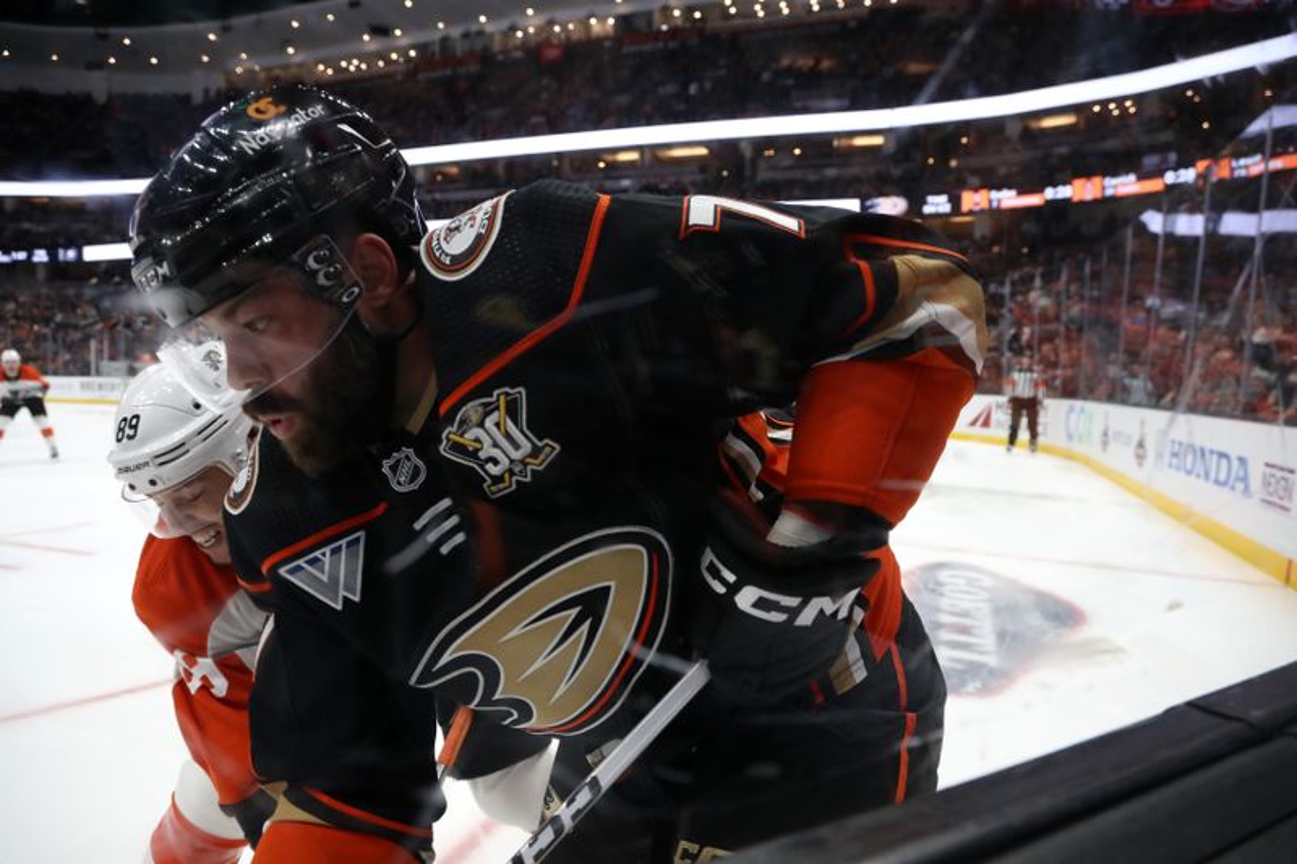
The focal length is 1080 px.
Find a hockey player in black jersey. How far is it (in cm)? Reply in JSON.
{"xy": [560, 483], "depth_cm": 111.8}
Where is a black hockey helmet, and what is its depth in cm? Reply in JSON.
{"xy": [266, 195], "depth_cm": 112.0}
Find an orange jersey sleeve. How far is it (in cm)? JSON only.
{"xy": [203, 654], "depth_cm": 181.4}
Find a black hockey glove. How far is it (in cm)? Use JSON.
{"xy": [774, 608], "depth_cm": 107.0}
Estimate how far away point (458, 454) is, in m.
1.115
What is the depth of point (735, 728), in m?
1.256
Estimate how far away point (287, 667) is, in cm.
125.1
